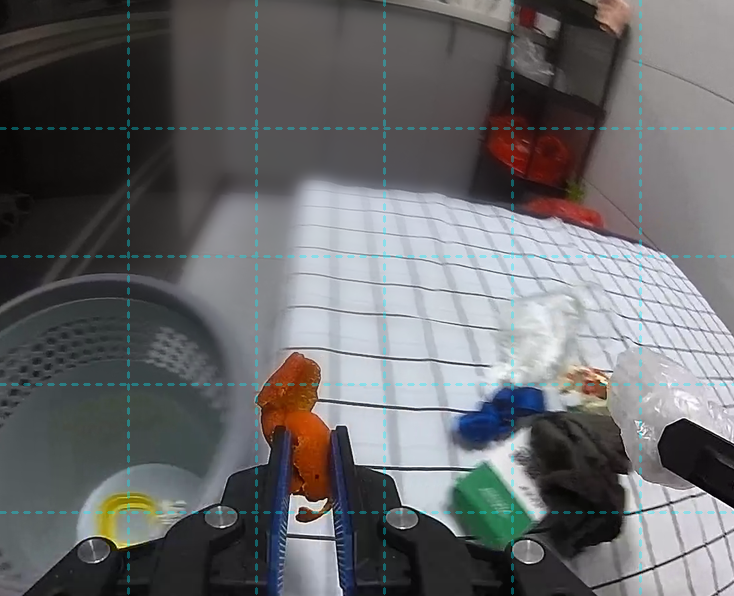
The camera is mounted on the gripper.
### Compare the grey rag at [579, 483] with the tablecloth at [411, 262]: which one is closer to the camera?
The nearer one is the grey rag.

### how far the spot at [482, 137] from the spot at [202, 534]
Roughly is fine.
I'd say 146 centimetres.

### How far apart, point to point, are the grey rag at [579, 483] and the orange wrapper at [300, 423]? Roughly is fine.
Somewhere around 17 centimetres.

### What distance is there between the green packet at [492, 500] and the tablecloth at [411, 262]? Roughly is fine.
roughly 26 centimetres

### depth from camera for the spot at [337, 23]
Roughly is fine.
Roughly 108 centimetres from the viewpoint.

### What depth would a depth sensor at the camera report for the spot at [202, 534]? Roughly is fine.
Close to 7 centimetres.

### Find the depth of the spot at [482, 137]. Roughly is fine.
The camera is 132 centimetres from the spot at [482, 137].

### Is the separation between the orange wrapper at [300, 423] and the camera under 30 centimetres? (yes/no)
yes

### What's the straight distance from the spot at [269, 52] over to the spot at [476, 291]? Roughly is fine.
About 114 centimetres.

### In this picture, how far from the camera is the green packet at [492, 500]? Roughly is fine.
It's 20 centimetres away.

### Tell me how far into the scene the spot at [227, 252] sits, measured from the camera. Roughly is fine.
Depth: 113 centimetres.

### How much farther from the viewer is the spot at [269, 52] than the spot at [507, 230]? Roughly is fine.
Roughly 59 centimetres farther from the camera.

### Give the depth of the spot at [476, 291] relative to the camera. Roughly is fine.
Estimated at 40 centimetres.

